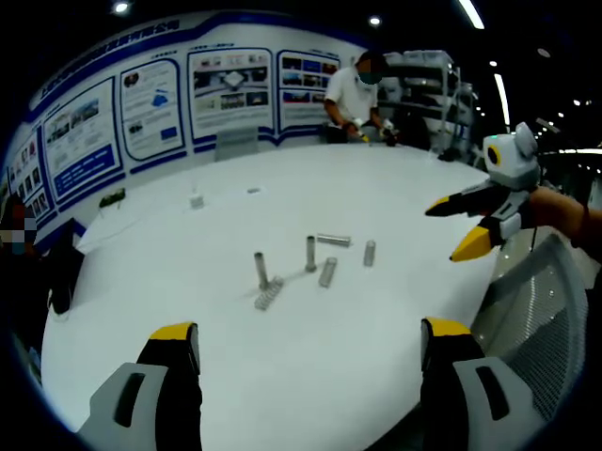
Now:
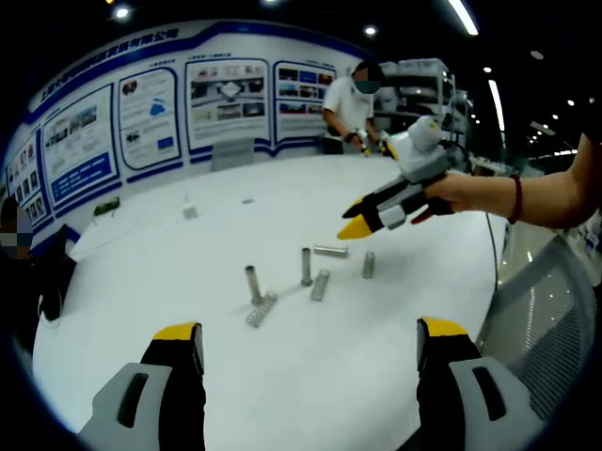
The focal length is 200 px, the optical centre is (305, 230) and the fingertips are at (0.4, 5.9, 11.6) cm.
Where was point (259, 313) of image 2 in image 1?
[266, 297]
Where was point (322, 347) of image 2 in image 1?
[326, 329]
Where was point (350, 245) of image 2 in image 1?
[352, 235]
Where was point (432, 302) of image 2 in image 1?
[430, 290]
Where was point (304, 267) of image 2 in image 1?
[308, 253]
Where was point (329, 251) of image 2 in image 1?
[333, 239]
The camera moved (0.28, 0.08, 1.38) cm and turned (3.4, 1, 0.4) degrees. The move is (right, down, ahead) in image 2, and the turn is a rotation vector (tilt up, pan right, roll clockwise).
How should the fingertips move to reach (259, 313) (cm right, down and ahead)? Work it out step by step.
In image 1: (266, 297)
Lens distortion: small
With the camera's turn undone = (266, 297) rotated by (-3.4, -1, -0.4) degrees = (262, 311)
Parallax in x = 262 - 259 = 3 px, too small to triangulate
Depth ≈ 22.5 cm
Right of the camera ≈ -5.7 cm
Down from the camera ≈ 10.3 cm
From the fingertips = (right, down, depth) - fingertips = (-5.7, 10.3, 22.5) - (0.4, 5.9, 11.6) = (-6.1, 4.4, 10.9) cm
Between the fingers? no
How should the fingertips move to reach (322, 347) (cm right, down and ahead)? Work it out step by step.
In image 1: (326, 329)
Lens distortion: too large to triangulate
Depth ≈ 18.8 cm
Right of the camera ≈ 1.8 cm
Down from the camera ≈ 12.6 cm
From the fingertips = (right, down, depth) - fingertips = (1.8, 12.6, 18.8) - (0.4, 5.9, 11.6) = (1.4, 6.7, 7.2) cm
Between the fingers? no
